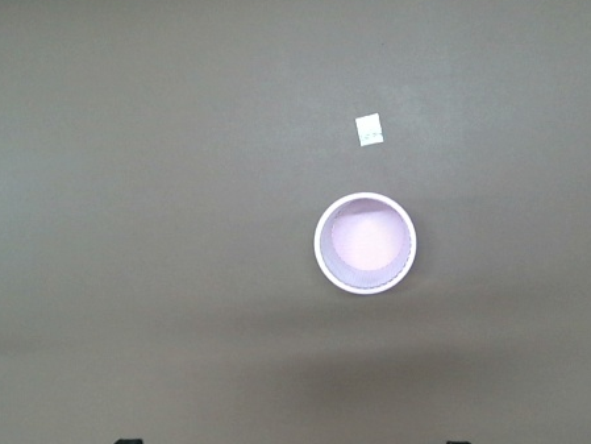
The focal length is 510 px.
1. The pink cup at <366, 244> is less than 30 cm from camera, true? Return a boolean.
false
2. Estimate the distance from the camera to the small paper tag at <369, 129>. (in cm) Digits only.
52.7
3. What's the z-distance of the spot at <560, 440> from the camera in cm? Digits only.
51.4
